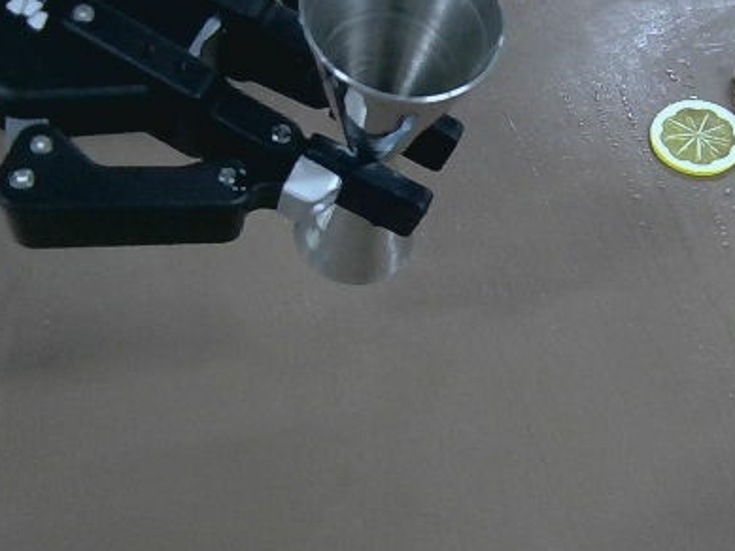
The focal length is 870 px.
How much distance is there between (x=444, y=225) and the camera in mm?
505

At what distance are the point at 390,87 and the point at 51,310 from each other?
1.044 feet

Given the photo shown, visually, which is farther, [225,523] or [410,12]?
[225,523]

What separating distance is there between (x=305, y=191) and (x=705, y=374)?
292mm

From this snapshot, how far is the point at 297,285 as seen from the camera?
0.491m

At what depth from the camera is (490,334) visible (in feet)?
1.529

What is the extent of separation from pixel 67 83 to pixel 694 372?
34.2 centimetres

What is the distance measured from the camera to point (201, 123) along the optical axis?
239mm

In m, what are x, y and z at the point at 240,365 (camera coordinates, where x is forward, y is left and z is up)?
(0.469, 0.066, -0.047)

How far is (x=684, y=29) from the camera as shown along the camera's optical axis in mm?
574

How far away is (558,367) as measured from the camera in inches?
17.86

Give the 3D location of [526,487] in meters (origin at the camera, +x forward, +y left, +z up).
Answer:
(0.422, -0.078, -0.104)

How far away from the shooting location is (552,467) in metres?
0.426

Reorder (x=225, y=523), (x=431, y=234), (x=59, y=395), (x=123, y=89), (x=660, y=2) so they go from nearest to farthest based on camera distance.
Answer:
(x=123, y=89), (x=225, y=523), (x=59, y=395), (x=431, y=234), (x=660, y=2)

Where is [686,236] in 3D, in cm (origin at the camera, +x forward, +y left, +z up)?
(48.9, -18.4, 2.2)

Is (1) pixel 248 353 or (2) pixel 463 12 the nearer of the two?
(2) pixel 463 12

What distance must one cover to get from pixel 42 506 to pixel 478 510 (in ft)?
0.687

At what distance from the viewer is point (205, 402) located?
459mm

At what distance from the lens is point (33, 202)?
0.717 ft

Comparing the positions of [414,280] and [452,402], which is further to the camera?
[414,280]

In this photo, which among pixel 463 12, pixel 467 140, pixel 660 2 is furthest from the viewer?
pixel 660 2

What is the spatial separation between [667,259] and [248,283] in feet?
0.775

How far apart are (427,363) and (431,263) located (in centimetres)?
6.3
